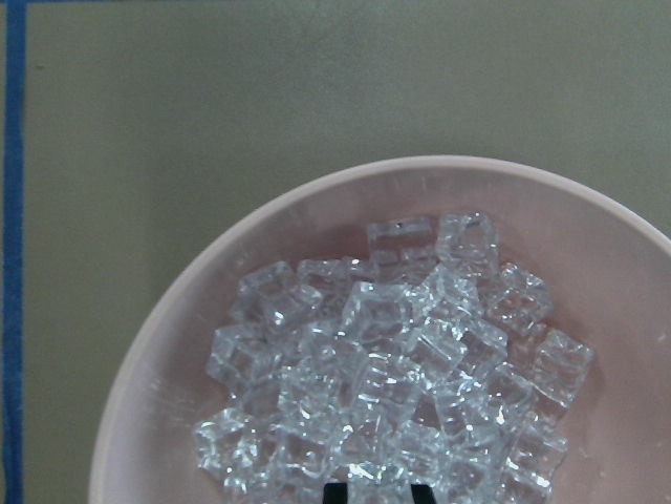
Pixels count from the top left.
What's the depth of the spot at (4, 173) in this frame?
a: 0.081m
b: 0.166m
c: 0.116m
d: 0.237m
d: 0.237m
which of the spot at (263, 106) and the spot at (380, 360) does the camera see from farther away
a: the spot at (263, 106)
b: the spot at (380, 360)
a: the spot at (263, 106)
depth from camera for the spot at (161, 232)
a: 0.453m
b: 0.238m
b: 0.238m
